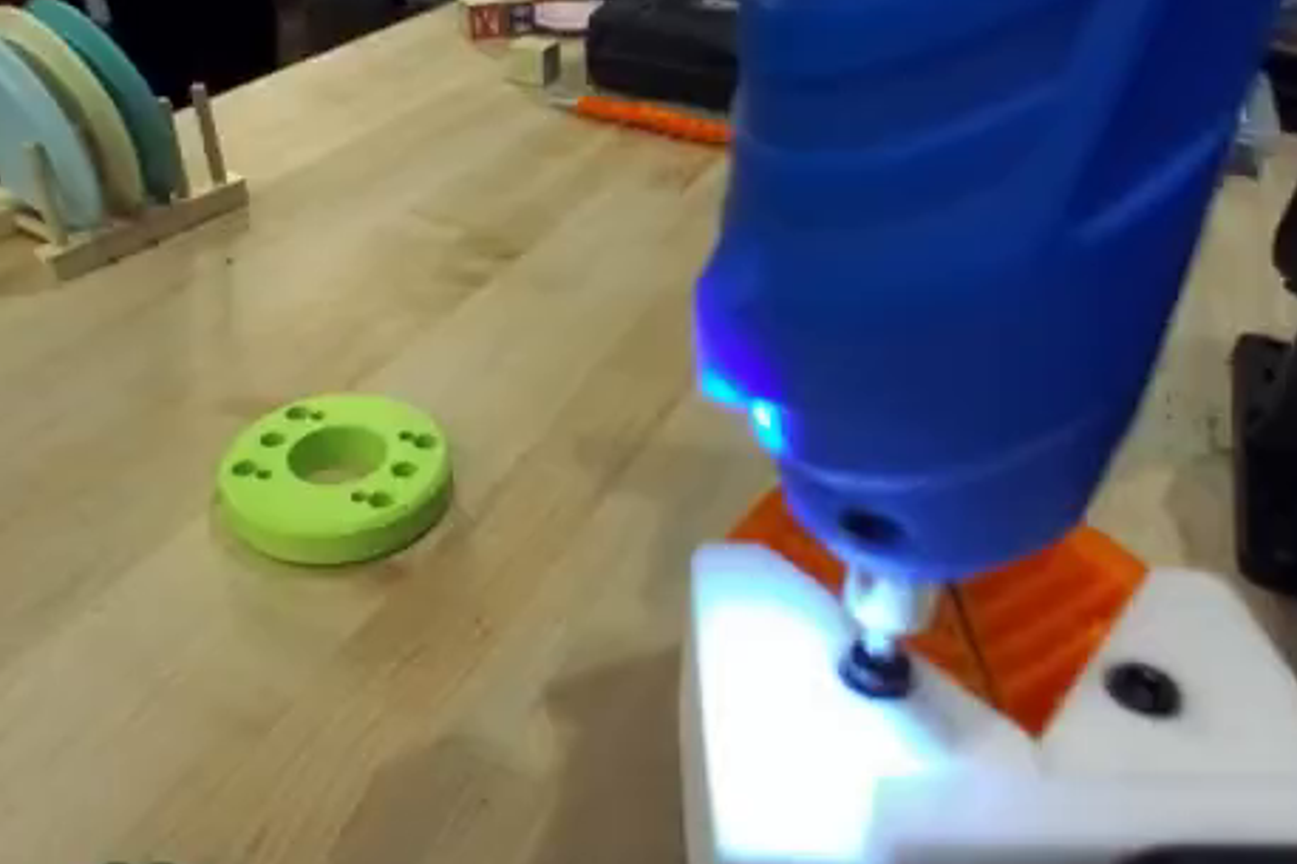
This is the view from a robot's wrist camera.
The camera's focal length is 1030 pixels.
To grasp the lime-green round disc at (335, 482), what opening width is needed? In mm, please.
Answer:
88 mm, roughly.
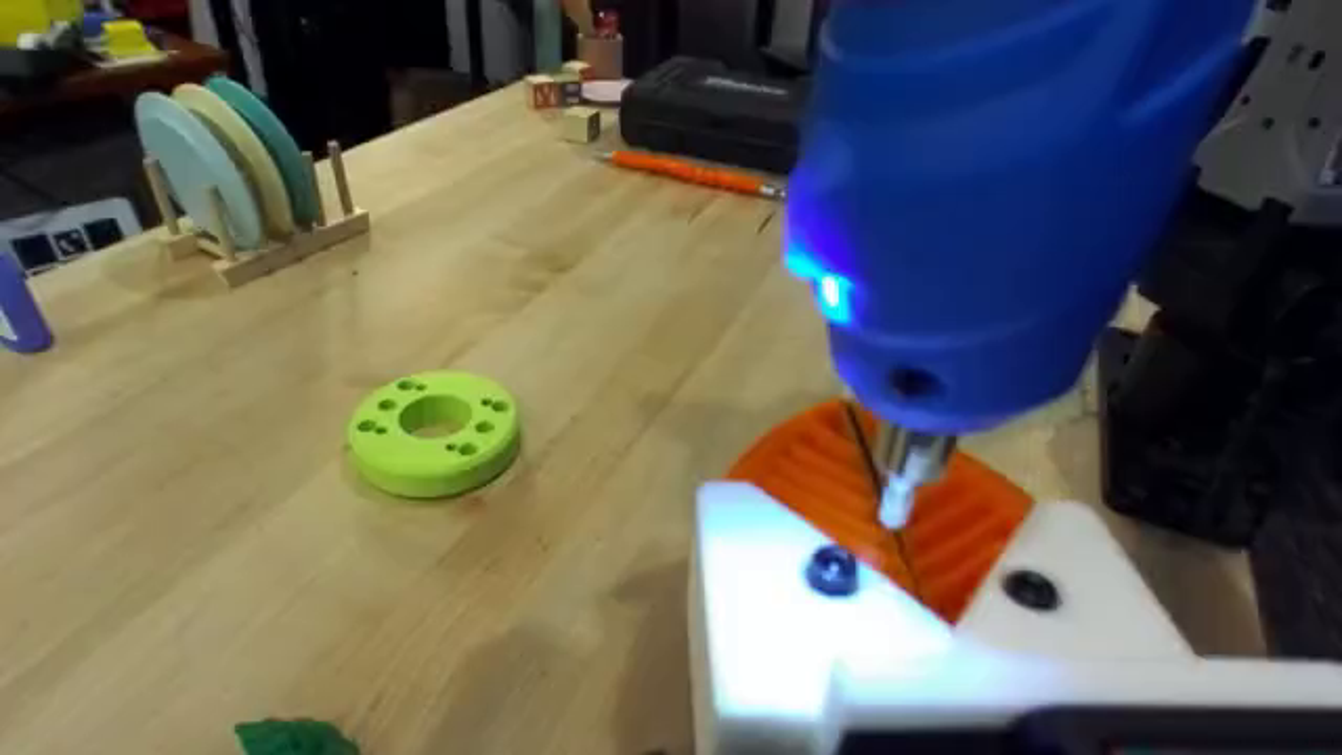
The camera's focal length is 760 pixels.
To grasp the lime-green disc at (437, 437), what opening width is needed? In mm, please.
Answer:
87 mm, roughly.
